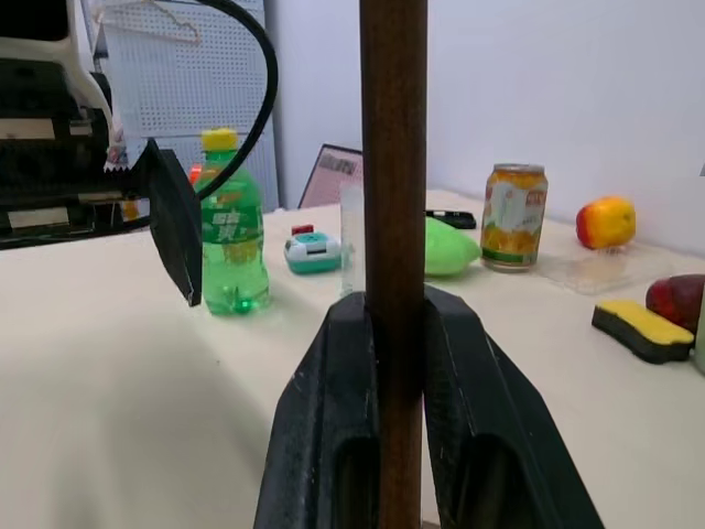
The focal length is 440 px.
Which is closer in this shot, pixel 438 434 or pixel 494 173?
pixel 438 434

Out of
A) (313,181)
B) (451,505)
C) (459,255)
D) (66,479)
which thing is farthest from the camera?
(313,181)

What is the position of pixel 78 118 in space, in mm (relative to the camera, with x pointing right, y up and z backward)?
(-93, 51, -149)

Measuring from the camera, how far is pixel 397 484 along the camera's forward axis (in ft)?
0.312

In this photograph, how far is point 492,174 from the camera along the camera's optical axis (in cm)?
48.2

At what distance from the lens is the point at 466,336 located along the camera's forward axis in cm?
7.5

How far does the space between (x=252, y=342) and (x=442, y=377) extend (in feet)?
0.971

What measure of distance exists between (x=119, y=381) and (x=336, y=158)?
38.62 inches

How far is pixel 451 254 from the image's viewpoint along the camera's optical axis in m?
0.462

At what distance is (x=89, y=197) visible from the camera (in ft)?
0.535

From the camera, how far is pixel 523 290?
450 millimetres

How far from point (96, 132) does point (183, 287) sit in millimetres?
68

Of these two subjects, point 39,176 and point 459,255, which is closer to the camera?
point 39,176

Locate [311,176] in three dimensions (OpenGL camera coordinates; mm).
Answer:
(-105, 261, -1284)

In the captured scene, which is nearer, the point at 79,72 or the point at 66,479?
the point at 79,72

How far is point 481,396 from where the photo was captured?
63 mm

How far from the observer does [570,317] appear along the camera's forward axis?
1.289 feet

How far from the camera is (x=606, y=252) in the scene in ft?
1.804

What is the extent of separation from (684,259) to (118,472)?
62.9 cm

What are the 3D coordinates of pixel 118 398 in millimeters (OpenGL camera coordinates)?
(-148, -86, -279)

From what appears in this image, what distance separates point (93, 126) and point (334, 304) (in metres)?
0.123

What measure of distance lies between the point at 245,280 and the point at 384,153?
1.067 ft

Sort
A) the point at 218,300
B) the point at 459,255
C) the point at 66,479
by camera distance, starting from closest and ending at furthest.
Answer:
the point at 66,479
the point at 218,300
the point at 459,255
